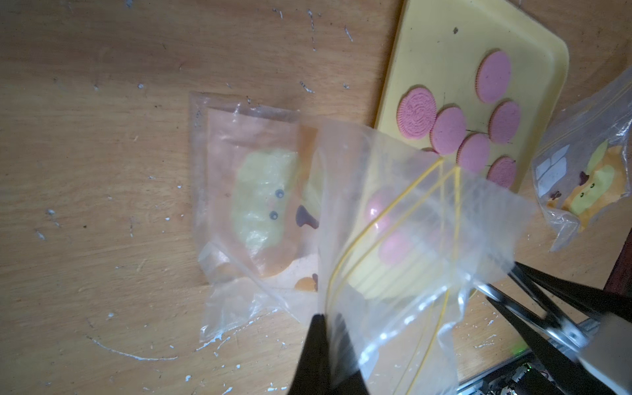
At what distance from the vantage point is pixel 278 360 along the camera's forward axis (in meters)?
0.249

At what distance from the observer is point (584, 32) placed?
0.851 ft

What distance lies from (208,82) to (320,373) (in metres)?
0.169

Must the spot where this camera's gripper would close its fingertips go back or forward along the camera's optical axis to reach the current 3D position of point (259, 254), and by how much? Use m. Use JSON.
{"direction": "forward", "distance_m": 0.106}

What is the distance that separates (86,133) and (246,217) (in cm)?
11.0

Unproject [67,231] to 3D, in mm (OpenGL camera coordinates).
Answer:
(-172, -20, -149)

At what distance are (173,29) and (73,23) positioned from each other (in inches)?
1.90

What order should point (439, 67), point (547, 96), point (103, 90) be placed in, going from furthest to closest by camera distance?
point (547, 96), point (439, 67), point (103, 90)

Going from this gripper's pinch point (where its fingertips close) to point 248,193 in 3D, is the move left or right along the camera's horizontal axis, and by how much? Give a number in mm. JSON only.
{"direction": "left", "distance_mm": 61}

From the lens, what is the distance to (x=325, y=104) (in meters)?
0.182

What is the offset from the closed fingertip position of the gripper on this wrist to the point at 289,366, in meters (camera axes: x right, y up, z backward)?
(-0.039, -0.132, -0.162)

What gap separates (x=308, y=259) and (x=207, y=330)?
11.2cm

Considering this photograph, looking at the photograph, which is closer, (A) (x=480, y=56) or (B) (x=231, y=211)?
(B) (x=231, y=211)

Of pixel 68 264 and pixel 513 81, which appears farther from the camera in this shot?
pixel 513 81

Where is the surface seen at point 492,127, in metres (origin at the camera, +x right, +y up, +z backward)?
(0.192, 0.076, -0.250)

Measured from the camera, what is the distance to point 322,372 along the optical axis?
67 millimetres

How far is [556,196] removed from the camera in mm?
343

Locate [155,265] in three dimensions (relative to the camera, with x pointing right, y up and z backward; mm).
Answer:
(-132, -49, -174)

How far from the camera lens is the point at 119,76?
135mm

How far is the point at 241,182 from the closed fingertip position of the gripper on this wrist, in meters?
0.123

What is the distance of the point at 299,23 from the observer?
0.159 m

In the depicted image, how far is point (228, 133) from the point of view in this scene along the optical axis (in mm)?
164

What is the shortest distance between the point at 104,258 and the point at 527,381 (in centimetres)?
70.2

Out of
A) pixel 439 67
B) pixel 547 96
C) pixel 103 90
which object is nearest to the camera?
pixel 103 90

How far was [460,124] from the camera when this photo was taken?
0.234 metres

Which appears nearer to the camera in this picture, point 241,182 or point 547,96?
point 241,182

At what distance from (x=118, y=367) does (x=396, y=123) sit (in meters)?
0.317
